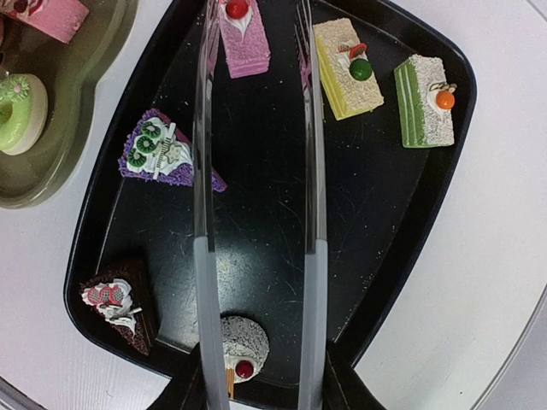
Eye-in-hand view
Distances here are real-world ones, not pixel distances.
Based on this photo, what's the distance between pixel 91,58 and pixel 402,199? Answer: The distance of pixel 91,58 from pixel 402,199 is about 26.8 cm.
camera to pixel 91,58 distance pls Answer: From the viewpoint of this photo, pixel 91,58 is 17.8 cm away.
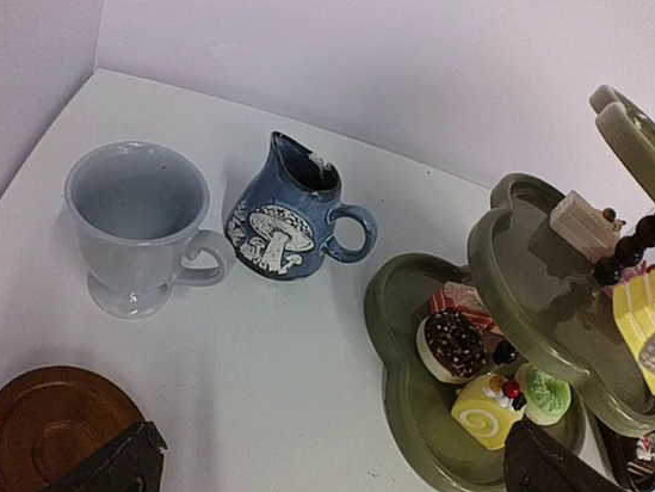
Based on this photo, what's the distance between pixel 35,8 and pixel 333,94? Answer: The distance of pixel 35,8 from pixel 333,94 is about 38.2 cm.
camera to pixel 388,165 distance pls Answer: From the viewpoint of this photo, pixel 388,165 is 54.6 cm away.
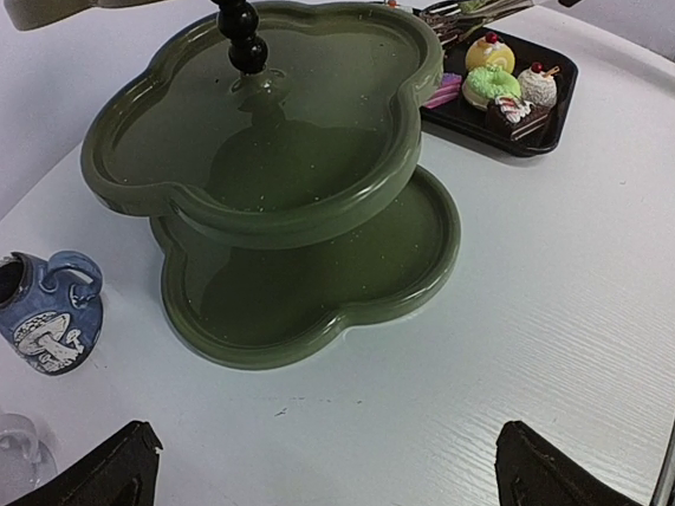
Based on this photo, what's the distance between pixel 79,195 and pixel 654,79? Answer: The distance of pixel 79,195 from pixel 654,79 is about 82.5 cm.
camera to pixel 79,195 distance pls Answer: From the viewpoint of this photo, pixel 79,195 is 39.0 cm away.
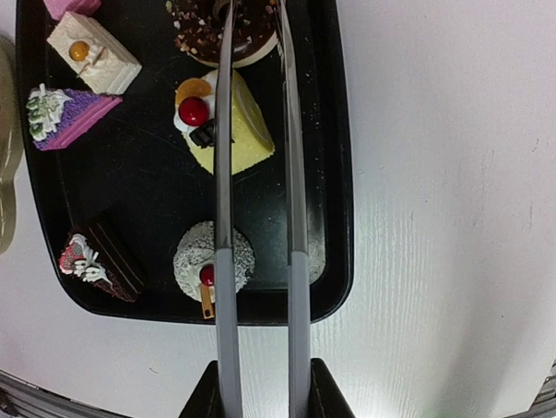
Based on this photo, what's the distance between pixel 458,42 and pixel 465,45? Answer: The distance of pixel 458,42 from pixel 465,45 is about 0.5 cm.
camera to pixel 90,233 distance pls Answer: From the viewpoint of this photo, pixel 90,233 is 20.4 cm away.
